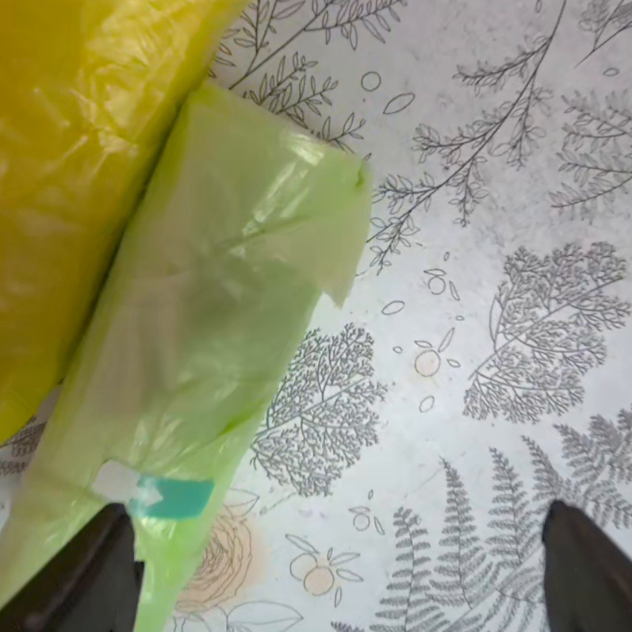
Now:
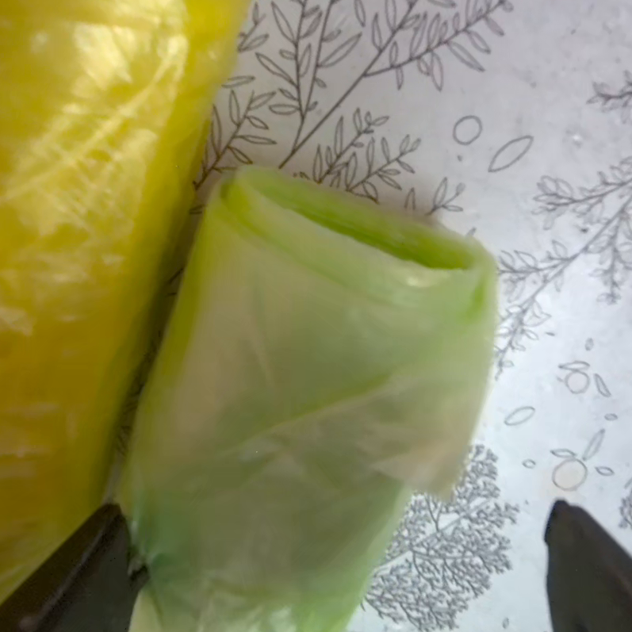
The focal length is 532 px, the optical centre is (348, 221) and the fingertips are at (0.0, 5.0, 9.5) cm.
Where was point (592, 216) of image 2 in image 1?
[452, 159]
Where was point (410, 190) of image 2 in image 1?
[327, 117]
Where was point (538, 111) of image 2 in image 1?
[420, 77]
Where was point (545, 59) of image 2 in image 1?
[426, 42]
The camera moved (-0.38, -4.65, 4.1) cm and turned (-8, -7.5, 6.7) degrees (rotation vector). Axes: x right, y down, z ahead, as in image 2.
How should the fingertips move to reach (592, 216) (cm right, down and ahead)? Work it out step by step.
In image 1: (452, 159)
Lens distortion: small
With the camera's turn undone = (452, 159) rotated by (8, 7.5, -6.7) degrees = (518, 62)
Shift in y = 62 - 216 = -154 px
Pixels from centre = 62 - 221 = -159 px
Depth = (focal length * move down - pixels from centre * move ahead) / shift = (532 * (-4.65) - (-159) * 4.1) / (-154) = (-2473.8 - (-651.9)) / (-154) = -1821.9 / (-154) = 11.8 cm
Right of the camera = (x - centre x) * depth / focal length = (592 - 348) * 11.8 / 532 = 5.4 cm
Down from the camera = (y - centre y) * depth / focal length = (216 - 221) * 11.8 / 532 = -0.1 cm
Offset = (right, down, depth) - fingertips = (5.4, -0.1, 11.8) - (0.0, 5.0, 9.5) = (5.4, -5.1, 2.3) cm
Is that point where the fingertips would close? no
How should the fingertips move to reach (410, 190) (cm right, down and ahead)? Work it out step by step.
In image 1: (327, 117)
Lens distortion: small
With the camera's turn undone = (327, 117) rotated by (8, 7.5, -6.7) degrees = (380, 36)
Shift in y = 36 - 190 = -154 px
Pixels from centre = 36 - 221 = -185 px
Depth = (focal length * move down - pixels from centre * move ahead) / shift = (532 * (-4.65) - (-185) * 4.1) / (-154) = (-2473.8 - (-758.5)) / (-154) = -1715.3 / (-154) = 11.1 cm
Right of the camera = (x - centre x) * depth / focal length = (410 - 348) * 11.1 / 532 = 1.3 cm
Down from the camera = (y - centre y) * depth / focal length = (190 - 221) * 11.1 / 532 = -0.6 cm
Offset = (right, down, depth) - fingertips = (1.3, -0.6, 11.1) - (0.0, 5.0, 9.5) = (1.3, -5.6, 1.6) cm
Is that point where the fingertips would close? no
